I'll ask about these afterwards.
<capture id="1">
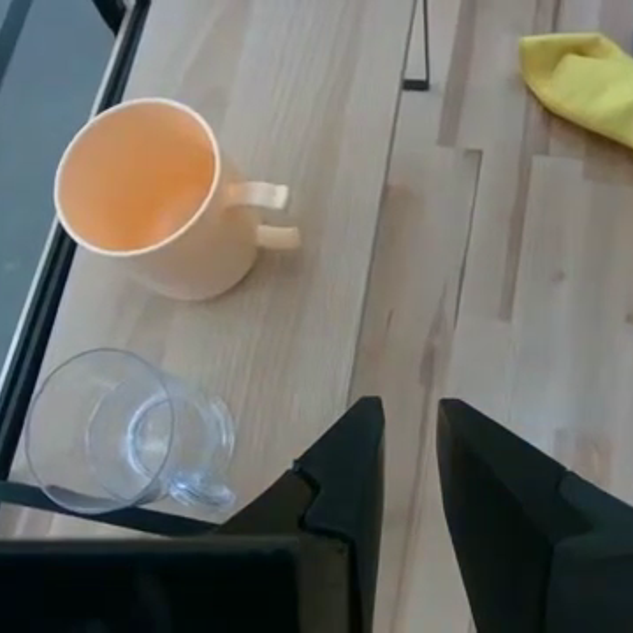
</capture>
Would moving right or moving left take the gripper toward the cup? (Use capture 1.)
Left
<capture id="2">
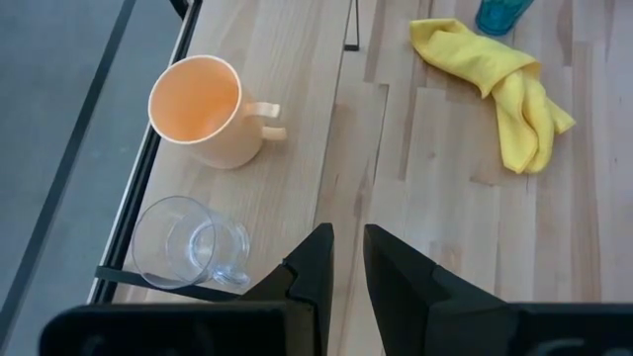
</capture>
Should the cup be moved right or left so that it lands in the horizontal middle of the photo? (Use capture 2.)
Right
